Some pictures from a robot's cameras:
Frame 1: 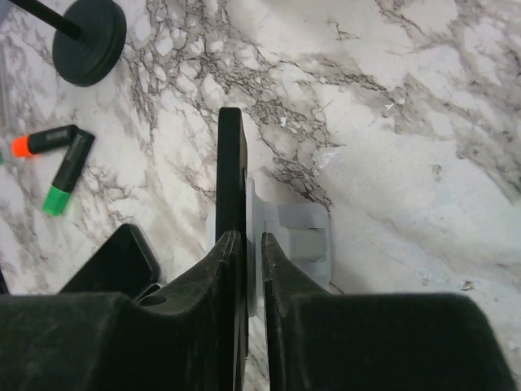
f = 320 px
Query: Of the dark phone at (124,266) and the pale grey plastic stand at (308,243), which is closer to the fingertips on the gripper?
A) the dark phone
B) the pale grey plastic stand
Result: B
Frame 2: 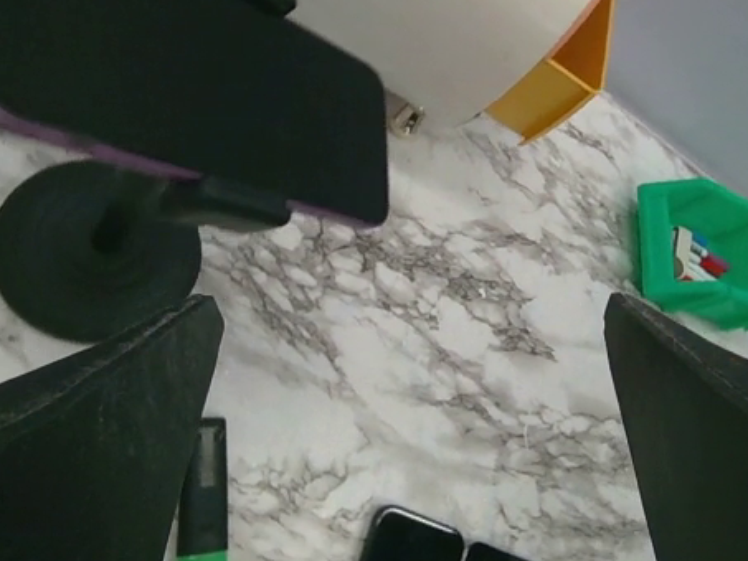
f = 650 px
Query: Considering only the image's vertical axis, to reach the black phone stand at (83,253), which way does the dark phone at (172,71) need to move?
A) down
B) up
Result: A
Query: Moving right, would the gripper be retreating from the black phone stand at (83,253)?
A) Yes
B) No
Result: A
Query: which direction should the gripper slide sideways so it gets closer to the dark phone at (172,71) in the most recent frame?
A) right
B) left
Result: B
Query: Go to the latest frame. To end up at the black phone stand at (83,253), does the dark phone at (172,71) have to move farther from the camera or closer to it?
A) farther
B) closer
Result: A
